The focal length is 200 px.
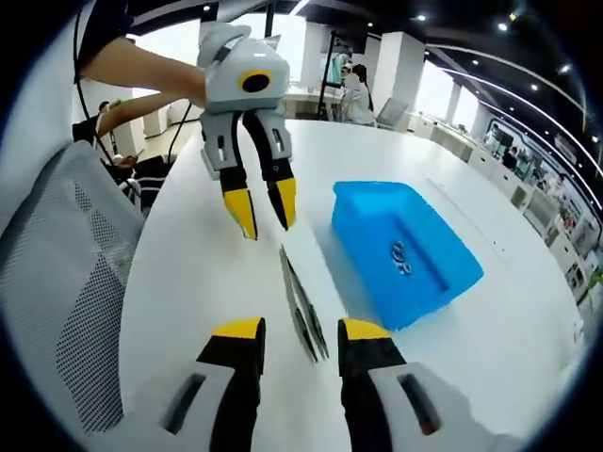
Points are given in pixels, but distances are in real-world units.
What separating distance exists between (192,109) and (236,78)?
4.40 m

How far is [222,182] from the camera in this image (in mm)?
158

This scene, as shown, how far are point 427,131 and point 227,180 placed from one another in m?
3.21

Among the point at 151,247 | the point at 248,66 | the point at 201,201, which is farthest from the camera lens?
the point at 201,201

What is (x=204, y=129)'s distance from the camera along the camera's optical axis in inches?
5.85

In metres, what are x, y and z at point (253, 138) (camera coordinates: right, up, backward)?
(-0.050, 0.093, -0.184)

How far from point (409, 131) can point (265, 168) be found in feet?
15.36

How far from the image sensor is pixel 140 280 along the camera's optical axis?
153mm

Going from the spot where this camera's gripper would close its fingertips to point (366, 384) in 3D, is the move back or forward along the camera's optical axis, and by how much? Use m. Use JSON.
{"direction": "back", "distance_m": 0.073}

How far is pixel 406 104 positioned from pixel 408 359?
2.42 metres

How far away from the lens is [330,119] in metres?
2.02

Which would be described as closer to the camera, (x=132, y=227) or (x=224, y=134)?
(x=224, y=134)

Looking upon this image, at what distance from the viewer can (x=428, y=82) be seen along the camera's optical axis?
3099mm

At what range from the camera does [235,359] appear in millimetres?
67

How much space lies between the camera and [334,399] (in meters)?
0.11

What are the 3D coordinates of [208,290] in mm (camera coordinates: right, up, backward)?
(-87, -55, -162)

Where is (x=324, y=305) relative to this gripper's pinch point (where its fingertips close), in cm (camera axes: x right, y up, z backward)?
(1.5, -0.5, -4.1)

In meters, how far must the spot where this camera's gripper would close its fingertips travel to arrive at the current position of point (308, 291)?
0.05

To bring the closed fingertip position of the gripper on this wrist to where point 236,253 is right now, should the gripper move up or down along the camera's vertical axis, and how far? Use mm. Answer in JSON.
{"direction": "up", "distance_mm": 37}

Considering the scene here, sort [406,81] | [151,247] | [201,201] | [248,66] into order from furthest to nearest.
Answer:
[406,81] → [201,201] → [151,247] → [248,66]

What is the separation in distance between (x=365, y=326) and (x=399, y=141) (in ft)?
2.48

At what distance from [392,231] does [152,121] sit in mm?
4210

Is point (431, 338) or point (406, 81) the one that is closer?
point (431, 338)

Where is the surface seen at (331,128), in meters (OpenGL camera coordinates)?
(0.094, 0.344, -0.609)

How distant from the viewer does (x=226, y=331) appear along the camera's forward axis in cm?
8.6

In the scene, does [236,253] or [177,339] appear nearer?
[177,339]

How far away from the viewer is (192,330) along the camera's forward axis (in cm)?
13.2
